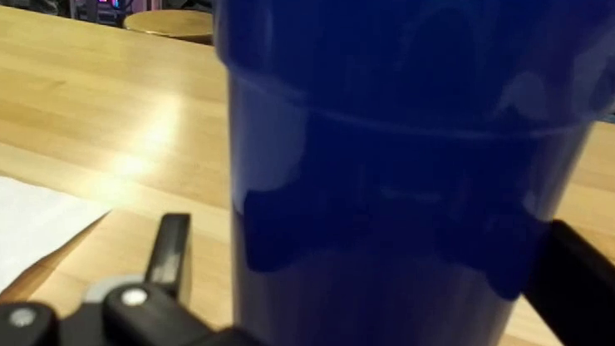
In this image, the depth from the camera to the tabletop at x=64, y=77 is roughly 48.0 centimeters.
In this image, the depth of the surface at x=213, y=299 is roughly 25.2 centimeters.
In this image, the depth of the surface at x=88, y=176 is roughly 33.4 centimeters.
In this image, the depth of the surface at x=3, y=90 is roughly 44.2 centimeters.
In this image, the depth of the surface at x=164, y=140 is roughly 38.9 centimeters.
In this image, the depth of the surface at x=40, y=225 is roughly 28.0 centimeters.
